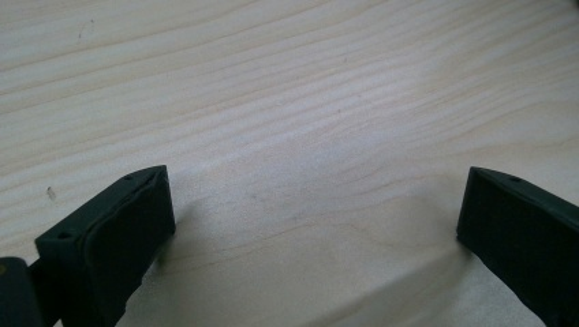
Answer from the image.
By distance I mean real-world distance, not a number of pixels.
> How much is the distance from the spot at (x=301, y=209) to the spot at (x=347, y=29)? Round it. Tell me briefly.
The distance is about 9 cm.
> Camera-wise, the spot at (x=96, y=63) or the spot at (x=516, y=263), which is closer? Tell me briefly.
Should be the spot at (x=516, y=263).
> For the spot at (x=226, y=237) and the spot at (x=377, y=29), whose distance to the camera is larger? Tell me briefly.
I think the spot at (x=377, y=29).
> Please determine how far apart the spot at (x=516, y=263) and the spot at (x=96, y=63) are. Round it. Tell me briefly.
Close to 16 cm.
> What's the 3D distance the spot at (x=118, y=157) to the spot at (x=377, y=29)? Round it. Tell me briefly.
The distance is about 13 cm.
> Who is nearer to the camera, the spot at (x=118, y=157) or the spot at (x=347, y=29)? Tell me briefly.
The spot at (x=118, y=157), I think.
